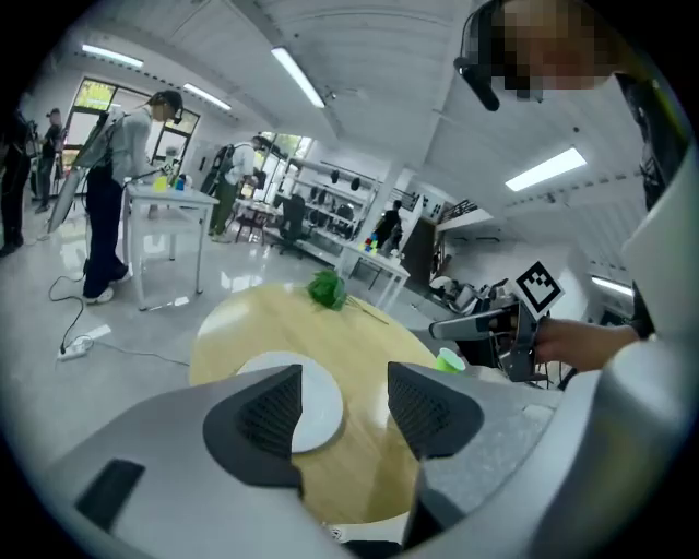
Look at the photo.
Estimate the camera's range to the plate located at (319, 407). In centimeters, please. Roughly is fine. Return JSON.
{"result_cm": 20}

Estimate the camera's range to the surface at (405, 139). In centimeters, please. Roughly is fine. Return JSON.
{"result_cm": 230}

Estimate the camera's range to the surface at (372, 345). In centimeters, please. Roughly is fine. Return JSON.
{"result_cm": 40}

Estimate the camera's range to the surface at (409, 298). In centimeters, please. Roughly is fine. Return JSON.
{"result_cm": 348}

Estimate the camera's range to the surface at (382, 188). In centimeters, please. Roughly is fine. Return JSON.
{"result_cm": 302}

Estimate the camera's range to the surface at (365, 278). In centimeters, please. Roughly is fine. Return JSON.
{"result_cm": 363}

